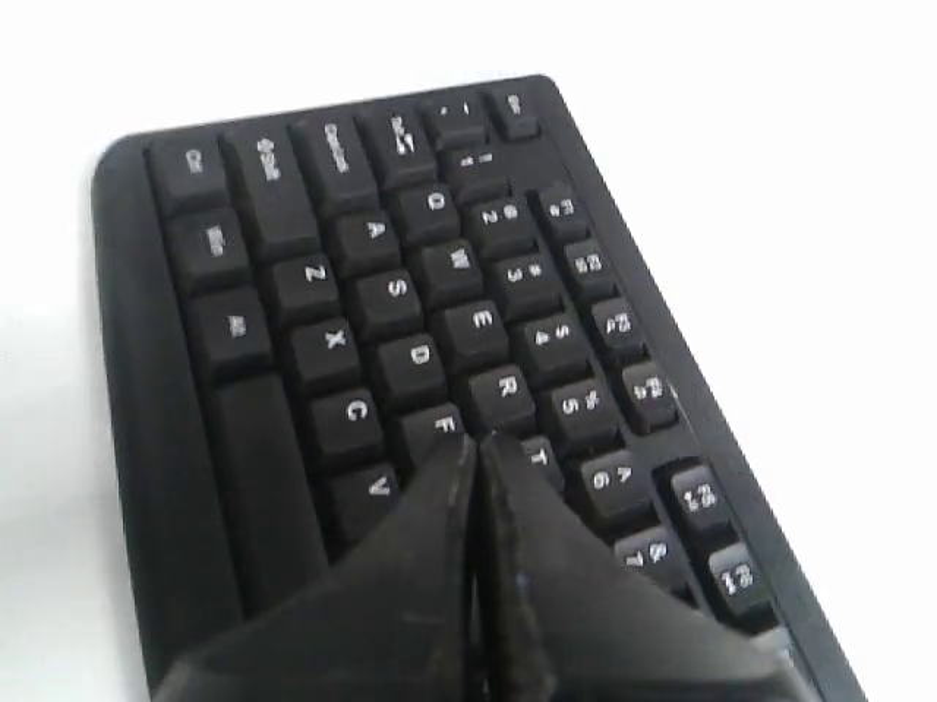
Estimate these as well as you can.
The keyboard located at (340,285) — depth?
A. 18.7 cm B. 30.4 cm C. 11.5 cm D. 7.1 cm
A.
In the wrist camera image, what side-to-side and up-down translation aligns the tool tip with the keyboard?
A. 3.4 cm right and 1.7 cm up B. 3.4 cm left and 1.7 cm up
B.
